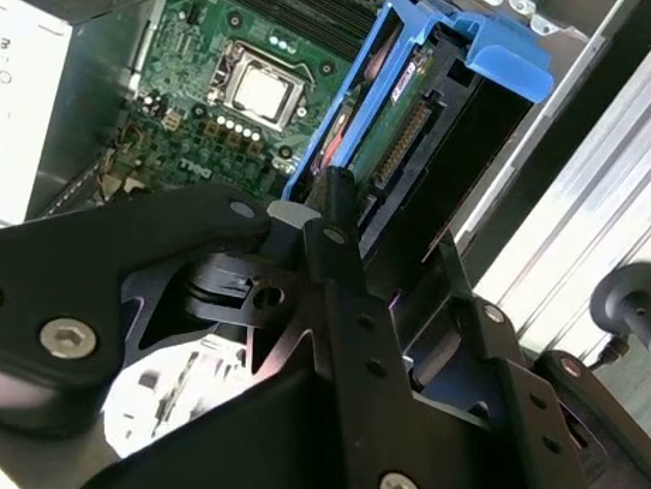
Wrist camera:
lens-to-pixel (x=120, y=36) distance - 37.3 centimeters
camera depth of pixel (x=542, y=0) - 41.5 centimeters
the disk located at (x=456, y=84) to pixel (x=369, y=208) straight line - 3.5 centimeters
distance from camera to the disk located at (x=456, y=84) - 12.5 centimeters
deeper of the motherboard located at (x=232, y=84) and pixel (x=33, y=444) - The motherboard located at (x=232, y=84)
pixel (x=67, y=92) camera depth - 31.5 centimeters
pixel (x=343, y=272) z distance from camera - 10.5 centimeters
